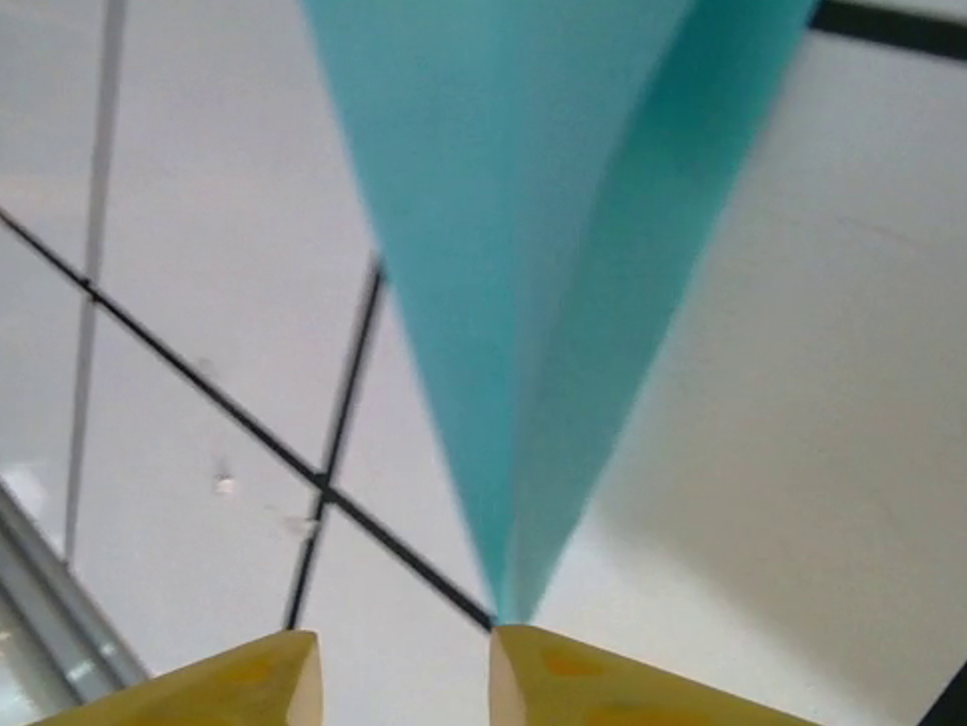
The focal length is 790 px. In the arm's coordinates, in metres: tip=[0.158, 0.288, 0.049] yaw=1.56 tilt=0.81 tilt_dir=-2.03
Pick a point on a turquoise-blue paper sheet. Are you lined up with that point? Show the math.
Turquoise-blue paper sheet: pixel (556, 61)
Where the gripper would land if lowered vertically: (574, 574)
Gap right in the picture ≈ -0.002 m
Gap up in the picture ≈ 0.074 m
Picture right, in the arm's axes = (cos(yaw), sin(yaw)) = (cos(1.56), sin(1.56)) = (0.011, 1.000)
Picture up, in the arm's axes = (-sin(yaw), cos(yaw)) = (-1.000, 0.011)
Move = gap right * picture right + gap up * picture up = -0.002 * (0.011, 1.000) + 0.074 * (-1.000, 0.011) = (-0.074, -0.001) m
Goal = tip + move = (0.158, 0.288) + (-0.074, -0.001) = (0.084, 0.287) m
Length of the move = sqrt((-0.074)^2 + (-0.001)^2) = 0.074 m
Lined up (within 0.02 m)? 0.074 >= 0.02, so no
